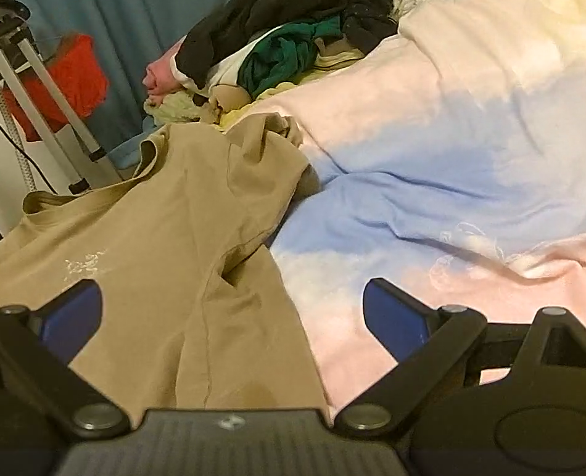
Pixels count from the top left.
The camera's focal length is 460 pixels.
Q1. Straight-line distance, the spot at pixel (x=213, y=231) to the pastel bedcover located at (x=535, y=176), in centimeters? Digits only.
A1. 28.5

Q2. Tell me the distance from the camera to the pastel bedcover located at (x=535, y=176). I need it in centimeters. Digits only.
A2. 33.5

Q3. what is the distance from camera to the spot at pixel (x=3, y=23) minus the distance to the spot at pixel (x=213, y=231)
I need it in centimeters. Digits only.
A3. 47.8

Q4. how far away is the spot at pixel (x=522, y=66) from the camera in this shot
I need it in centimeters. Digits only.
A4. 42.1

Q5. Quick one: the spot at pixel (x=11, y=325) or the spot at pixel (x=544, y=292), which is farther out from the camera?
A5. spot at pixel (x=544, y=292)

